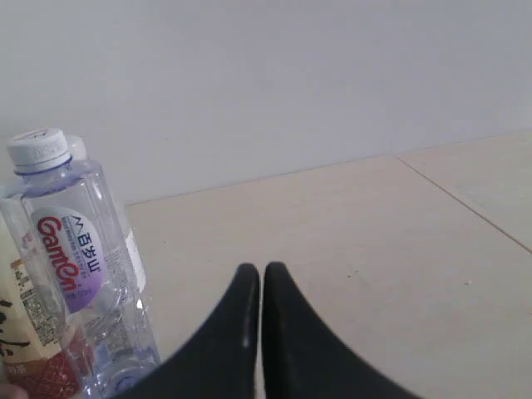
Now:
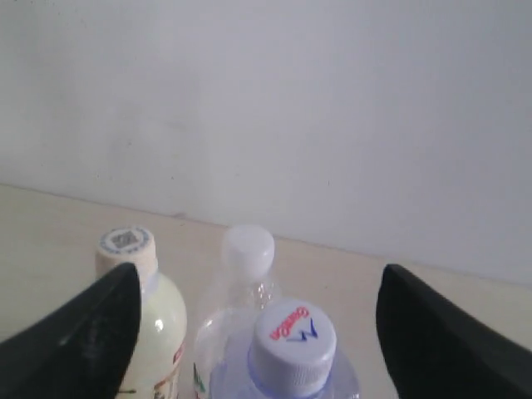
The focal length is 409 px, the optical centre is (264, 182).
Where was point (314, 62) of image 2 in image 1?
[110, 31]
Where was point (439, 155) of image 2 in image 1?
[241, 81]
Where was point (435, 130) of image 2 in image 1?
[230, 61]
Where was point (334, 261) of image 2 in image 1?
[198, 198]
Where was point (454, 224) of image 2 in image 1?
[277, 134]
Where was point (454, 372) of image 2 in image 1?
on the gripper
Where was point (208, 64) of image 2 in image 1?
[14, 59]
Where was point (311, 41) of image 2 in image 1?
[99, 14]
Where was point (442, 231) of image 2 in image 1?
[271, 143]
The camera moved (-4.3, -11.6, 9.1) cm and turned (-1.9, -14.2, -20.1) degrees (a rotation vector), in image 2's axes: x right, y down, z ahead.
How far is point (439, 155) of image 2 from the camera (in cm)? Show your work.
In image 1: (241, 81)
Lens distortion: small
Corrected for the turn = (241, 81) rotated by (1.9, 14.2, 20.1) degrees = (382, 80)
Parallax in y = 80 − 155 = -75 px
Pixels from centre = 80 − 182 = -102 px
Depth = (focal length × move down − pixels from centre × move ahead) / parallax = (409 × (-11.6) − (-102) × 9.1) / (-75) = (-4744.4 − (-928.2)) / (-75) = -3816.2 / (-75) = 50.9 cm
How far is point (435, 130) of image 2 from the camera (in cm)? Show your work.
In image 1: (230, 61)
Lens distortion: small
Corrected for the turn = (230, 61) rotated by (1.9, 14.2, 20.1) degrees = (378, 57)
Parallax in y = 57 − 130 = -73 px
Pixels from centre = 57 − 182 = -125 px
Depth = (focal length × move down − pixels from centre × move ahead) / parallax = (409 × (-11.6) − (-125) × 9.1) / (-73) = (-4744.4 − (-1137.5)) / (-73) = -3606.9 / (-73) = 49.4 cm
